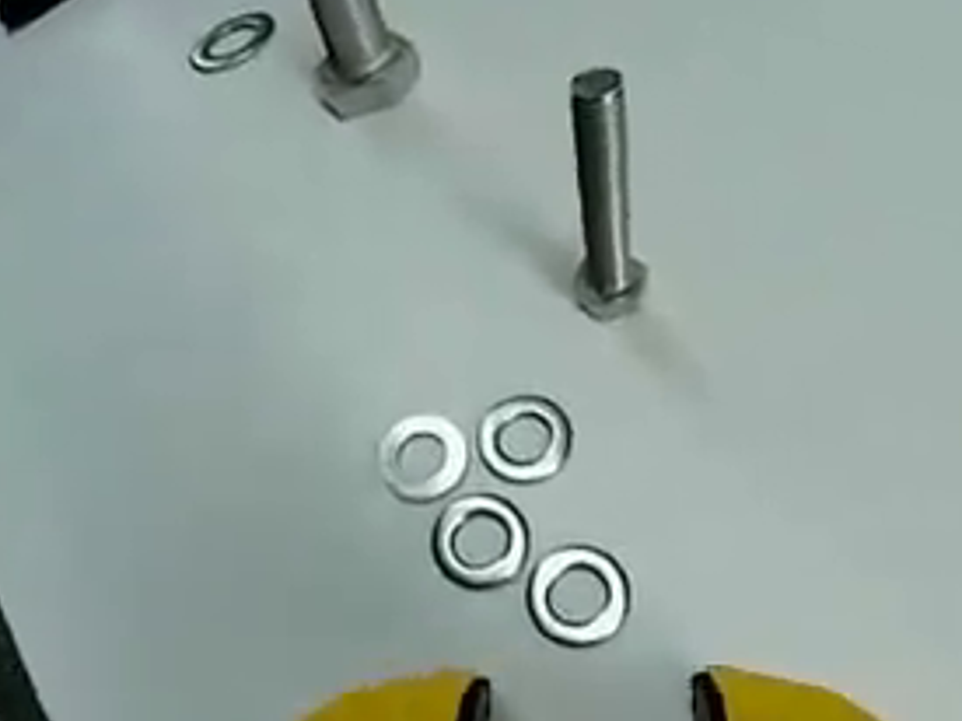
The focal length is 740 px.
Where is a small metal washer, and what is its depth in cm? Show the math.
Pixel: (599, 628)
Opposite edges: (529, 596), (631, 596)
Span in pixels = 631 - 529 = 102 px
True span ~ 1.9 cm
Distance from the camera = focal length * true span / span in pixels = 740 * 1.9 / 102 = 13.8 cm
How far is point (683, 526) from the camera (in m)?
0.139
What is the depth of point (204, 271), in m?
0.187
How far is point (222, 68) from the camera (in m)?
0.242
